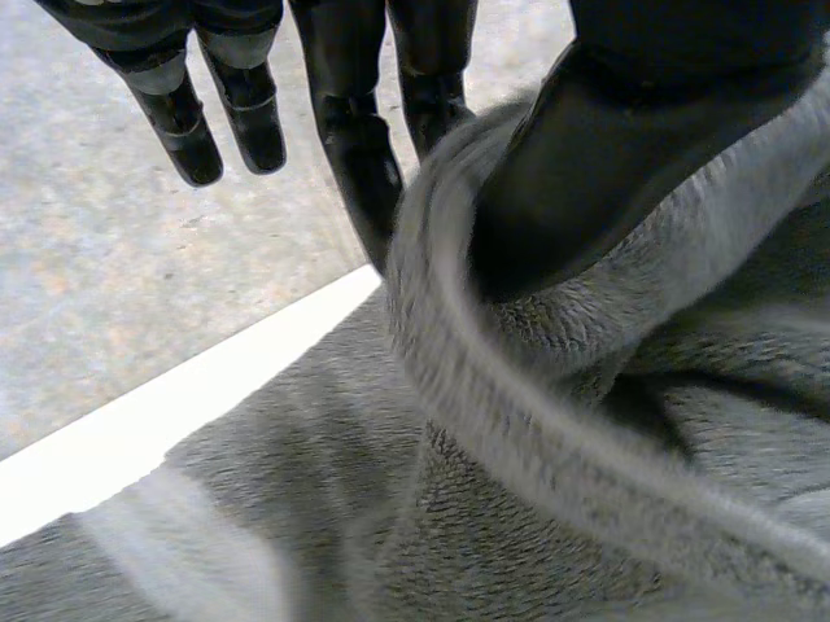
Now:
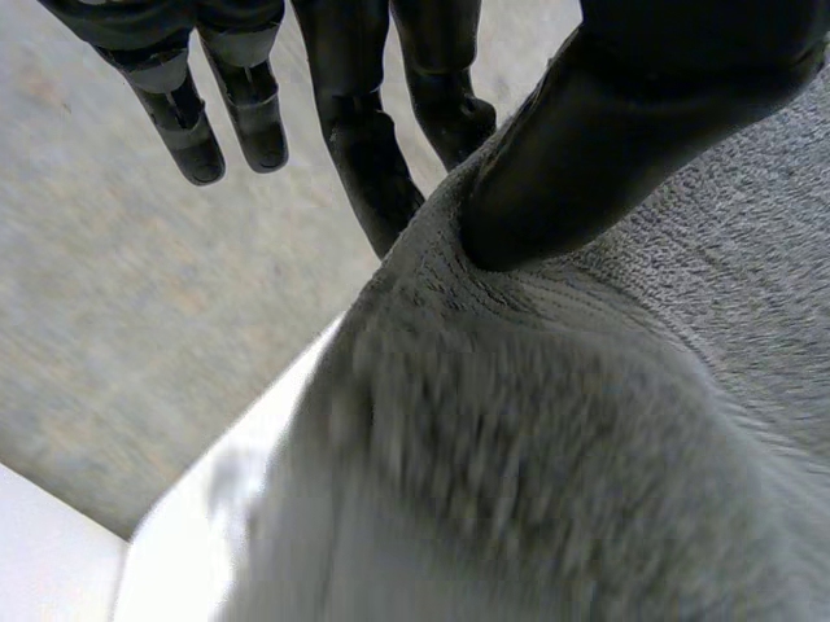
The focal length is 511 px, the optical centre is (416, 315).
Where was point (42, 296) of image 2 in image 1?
out of view
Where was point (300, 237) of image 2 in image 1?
[204, 247]
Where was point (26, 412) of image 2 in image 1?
out of view
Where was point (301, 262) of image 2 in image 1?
[198, 273]
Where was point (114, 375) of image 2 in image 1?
out of view
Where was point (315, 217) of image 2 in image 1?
[228, 231]
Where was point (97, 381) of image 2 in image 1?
out of view
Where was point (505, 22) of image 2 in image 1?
[488, 94]
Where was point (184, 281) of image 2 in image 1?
[57, 258]
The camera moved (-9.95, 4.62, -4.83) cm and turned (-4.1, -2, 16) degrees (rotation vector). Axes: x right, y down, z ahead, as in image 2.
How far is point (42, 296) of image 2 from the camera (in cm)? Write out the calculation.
Match in image 1: out of view, so can't triangulate
Depth ~ 54.6 cm
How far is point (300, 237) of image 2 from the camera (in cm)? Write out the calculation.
Match in image 1: (204, 247)
Lens distortion: small
Without the rotation = (204, 247) rotated by (4.1, 2, -16) degrees = (207, 270)
Shift in x = 207 - 300 = -93 px
Pixels from centre = 207 - 416 = -209 px
Depth = (focal length * move right - pixels from centre * move ahead) / shift = (511 * (-9.95) - (-209) * (-4.83)) / (-93) = (-5084.45 - 1009.47) / (-93) = -6093.92 / (-93) = 65.5 cm
